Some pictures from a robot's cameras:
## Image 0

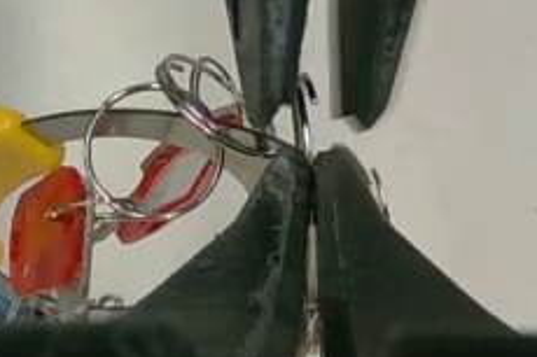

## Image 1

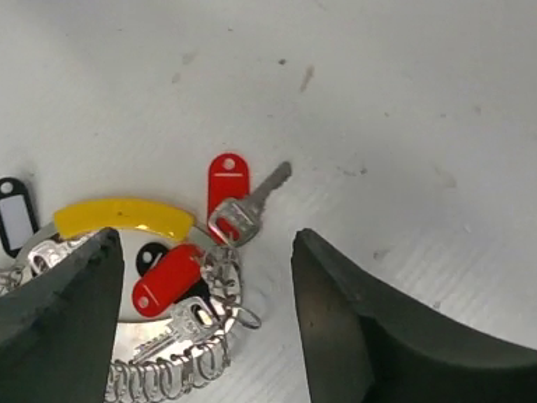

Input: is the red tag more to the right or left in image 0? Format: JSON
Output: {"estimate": "left"}
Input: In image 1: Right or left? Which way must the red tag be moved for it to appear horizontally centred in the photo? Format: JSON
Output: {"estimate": "right"}
